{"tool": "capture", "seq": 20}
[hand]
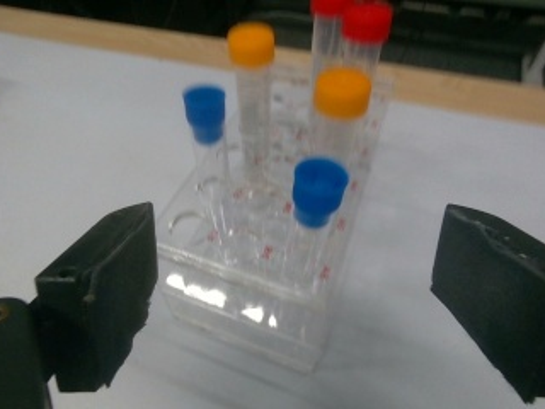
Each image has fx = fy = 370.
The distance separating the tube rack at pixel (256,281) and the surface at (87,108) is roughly 283 mm.
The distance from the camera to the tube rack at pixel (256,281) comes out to 141 mm.
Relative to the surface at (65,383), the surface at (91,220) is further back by 184 mm.
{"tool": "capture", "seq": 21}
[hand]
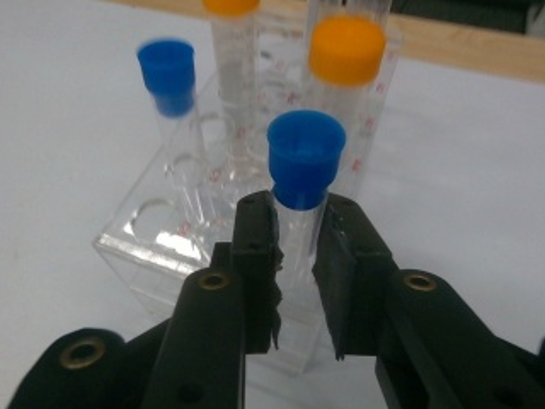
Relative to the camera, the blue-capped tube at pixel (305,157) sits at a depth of 69 mm.
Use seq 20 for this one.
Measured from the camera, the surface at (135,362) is 189 mm away.
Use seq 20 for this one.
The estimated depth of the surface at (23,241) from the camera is 239 mm.
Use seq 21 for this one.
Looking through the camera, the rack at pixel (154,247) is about 123 mm away.
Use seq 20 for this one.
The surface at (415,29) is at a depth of 1707 mm.
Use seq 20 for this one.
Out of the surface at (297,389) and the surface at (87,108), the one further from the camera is the surface at (87,108).
